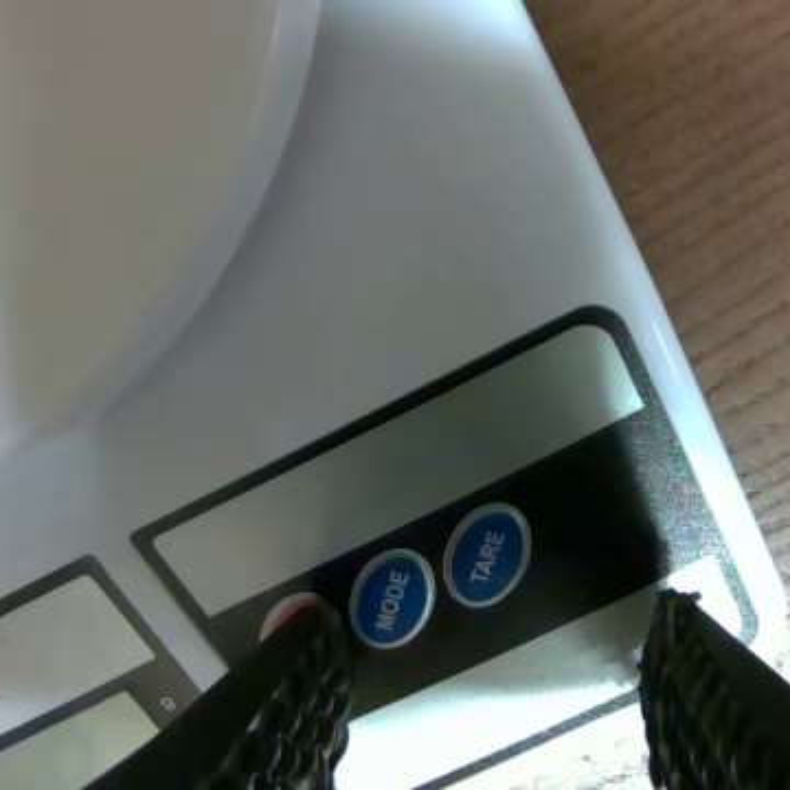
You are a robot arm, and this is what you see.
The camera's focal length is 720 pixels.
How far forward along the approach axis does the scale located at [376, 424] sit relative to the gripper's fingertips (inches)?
Looks like 0.3 inches.
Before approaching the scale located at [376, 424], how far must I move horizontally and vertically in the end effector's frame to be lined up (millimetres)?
It's 14 millimetres left and 30 millimetres up.
